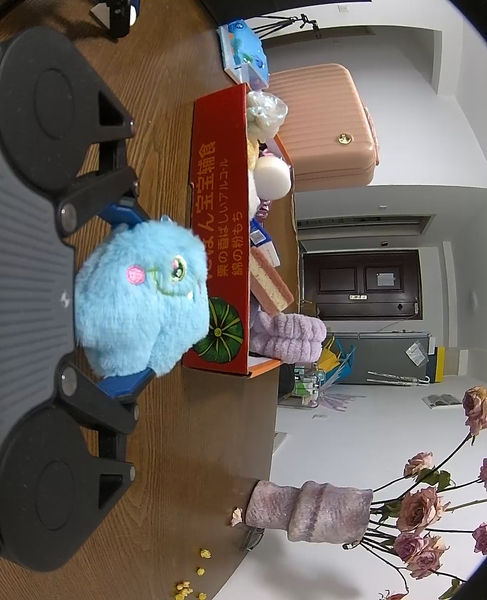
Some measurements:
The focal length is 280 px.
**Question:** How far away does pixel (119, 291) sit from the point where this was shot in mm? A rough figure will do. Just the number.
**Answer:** 105

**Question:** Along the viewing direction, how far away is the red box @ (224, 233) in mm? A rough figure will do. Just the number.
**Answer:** 246

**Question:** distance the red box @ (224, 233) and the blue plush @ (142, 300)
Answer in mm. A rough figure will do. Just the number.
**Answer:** 152

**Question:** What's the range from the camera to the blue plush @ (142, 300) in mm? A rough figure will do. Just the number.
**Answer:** 112

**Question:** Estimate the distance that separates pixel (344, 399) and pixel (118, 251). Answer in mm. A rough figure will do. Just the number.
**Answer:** 2370

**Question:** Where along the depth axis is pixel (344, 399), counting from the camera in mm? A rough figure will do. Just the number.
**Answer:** 2036

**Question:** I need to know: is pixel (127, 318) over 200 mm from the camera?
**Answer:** No

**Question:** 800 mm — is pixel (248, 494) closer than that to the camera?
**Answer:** Yes

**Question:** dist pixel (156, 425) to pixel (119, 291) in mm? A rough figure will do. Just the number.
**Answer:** 168

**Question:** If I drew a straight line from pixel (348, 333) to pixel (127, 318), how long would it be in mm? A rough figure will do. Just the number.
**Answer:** 2980

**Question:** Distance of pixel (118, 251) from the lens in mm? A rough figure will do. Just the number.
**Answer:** 106

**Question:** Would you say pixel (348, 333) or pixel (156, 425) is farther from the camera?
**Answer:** pixel (348, 333)

